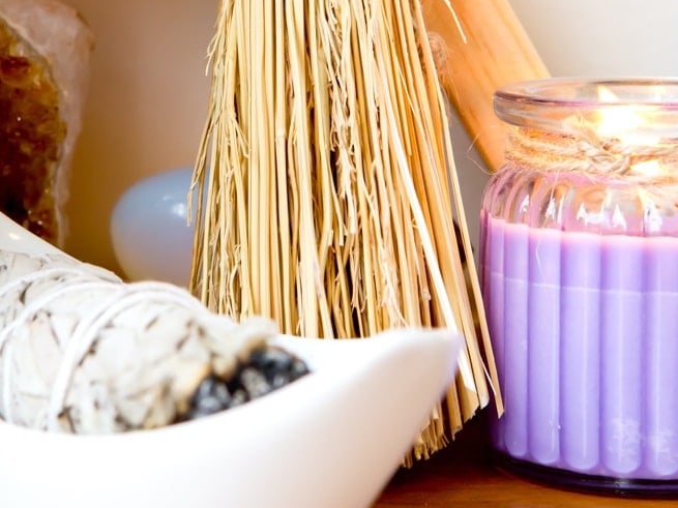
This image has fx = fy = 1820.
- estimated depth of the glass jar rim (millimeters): 373
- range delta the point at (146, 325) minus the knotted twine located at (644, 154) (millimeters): -55
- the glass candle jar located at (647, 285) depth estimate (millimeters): 365
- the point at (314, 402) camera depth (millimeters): 294
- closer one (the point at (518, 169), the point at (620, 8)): point at (518, 169)
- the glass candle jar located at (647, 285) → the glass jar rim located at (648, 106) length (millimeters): 36
